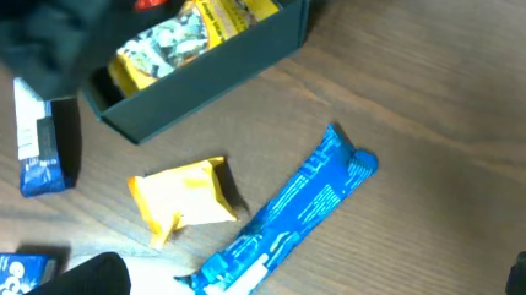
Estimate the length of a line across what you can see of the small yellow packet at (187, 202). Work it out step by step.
Real span ~ 6.8 cm
Opposite edges: (141, 213), (222, 194)
Span in pixels = sqrt((222 - 141)**2 + (213 - 194)**2) = 83 px
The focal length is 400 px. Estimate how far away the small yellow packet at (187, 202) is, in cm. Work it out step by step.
Depth = focal length * real span / span in pixels = 400 * 6.8 / 83 = 32.8 cm
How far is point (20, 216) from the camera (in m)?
0.33
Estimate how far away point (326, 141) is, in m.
0.34
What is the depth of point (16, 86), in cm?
35.5
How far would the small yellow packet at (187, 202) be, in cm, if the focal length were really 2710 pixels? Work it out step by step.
Depth = focal length * real span / span in pixels = 2710 * 6.8 / 83 = 222.0 cm
